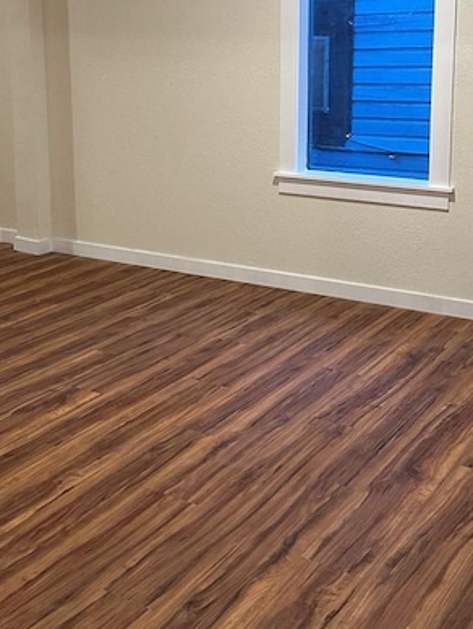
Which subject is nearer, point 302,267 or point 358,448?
point 358,448

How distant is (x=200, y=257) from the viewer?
527cm

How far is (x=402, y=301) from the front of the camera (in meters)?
4.71

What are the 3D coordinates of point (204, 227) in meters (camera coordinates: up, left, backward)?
(0.50, 0.18, -5.19)

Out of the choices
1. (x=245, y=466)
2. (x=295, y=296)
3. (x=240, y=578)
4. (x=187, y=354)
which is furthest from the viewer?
(x=295, y=296)

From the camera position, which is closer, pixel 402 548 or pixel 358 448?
pixel 402 548

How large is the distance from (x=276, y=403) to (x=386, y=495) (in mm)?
752

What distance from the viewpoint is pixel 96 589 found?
8.15ft

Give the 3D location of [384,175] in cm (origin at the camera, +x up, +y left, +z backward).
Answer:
(73, -77, -477)

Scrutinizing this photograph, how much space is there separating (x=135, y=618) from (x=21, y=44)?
3966 mm

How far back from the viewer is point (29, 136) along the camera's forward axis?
18.2 feet

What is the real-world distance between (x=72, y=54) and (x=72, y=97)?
10.5 inches

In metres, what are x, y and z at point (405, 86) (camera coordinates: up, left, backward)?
(1.16, -0.87, -4.59)

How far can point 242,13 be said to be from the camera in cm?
470

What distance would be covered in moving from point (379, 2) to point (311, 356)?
1872mm

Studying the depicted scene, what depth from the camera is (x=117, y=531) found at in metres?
2.75

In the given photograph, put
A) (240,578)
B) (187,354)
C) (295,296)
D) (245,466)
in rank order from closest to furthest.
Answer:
(240,578) < (245,466) < (187,354) < (295,296)

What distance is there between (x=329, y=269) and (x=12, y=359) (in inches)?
68.8

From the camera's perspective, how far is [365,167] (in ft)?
15.8

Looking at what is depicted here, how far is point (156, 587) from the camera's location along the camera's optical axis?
2.49 meters

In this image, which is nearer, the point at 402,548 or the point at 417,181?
the point at 402,548

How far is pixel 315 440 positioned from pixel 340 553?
693 millimetres

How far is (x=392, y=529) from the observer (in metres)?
2.79
